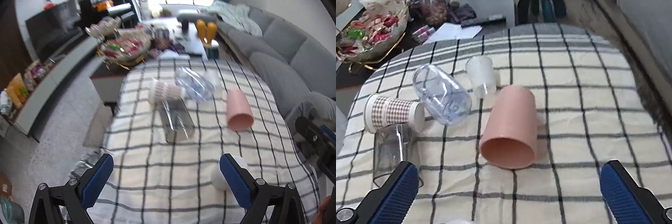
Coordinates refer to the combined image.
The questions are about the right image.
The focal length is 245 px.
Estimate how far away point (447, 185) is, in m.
0.320
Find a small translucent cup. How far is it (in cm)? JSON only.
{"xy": [481, 72], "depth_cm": 41.9}
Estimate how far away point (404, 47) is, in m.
0.779
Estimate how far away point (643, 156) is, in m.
0.307
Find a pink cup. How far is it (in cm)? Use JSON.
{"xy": [510, 128], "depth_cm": 29.3}
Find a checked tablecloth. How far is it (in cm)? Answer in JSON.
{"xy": [585, 221], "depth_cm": 26.1}
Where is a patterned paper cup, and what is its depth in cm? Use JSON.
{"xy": [393, 112], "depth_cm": 35.9}
